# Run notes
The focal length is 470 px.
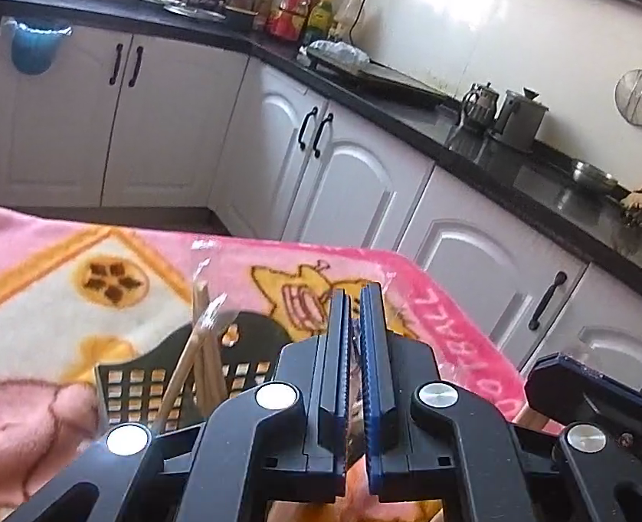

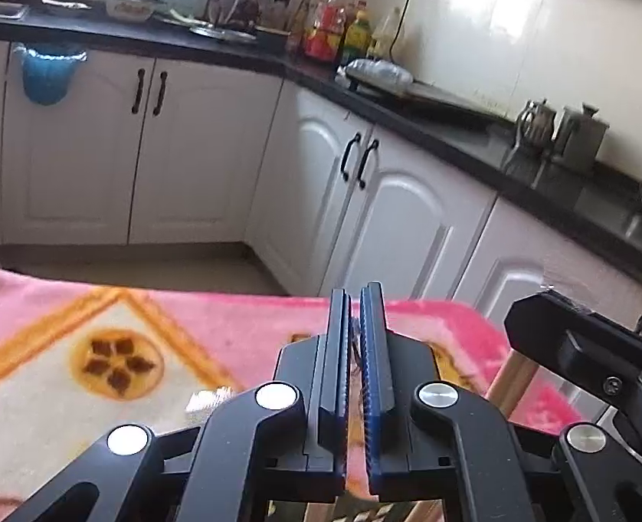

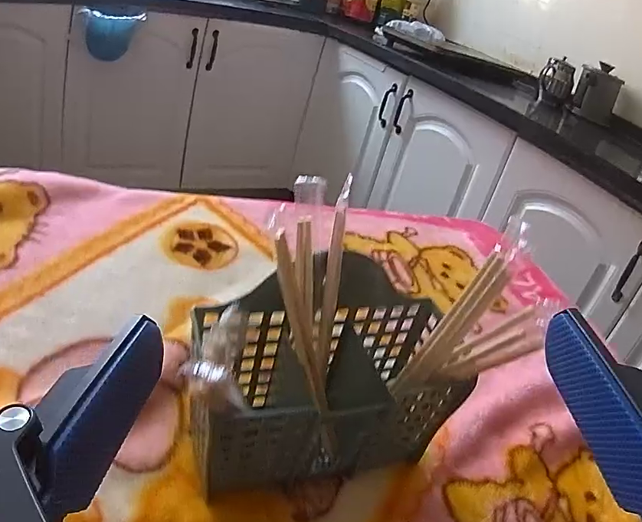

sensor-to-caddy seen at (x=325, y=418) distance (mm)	269
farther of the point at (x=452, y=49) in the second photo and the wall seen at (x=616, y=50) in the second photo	point at (x=452, y=49) in the second photo
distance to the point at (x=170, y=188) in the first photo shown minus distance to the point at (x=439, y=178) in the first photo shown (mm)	636
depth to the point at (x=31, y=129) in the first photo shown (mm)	1164
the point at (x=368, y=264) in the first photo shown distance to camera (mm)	757
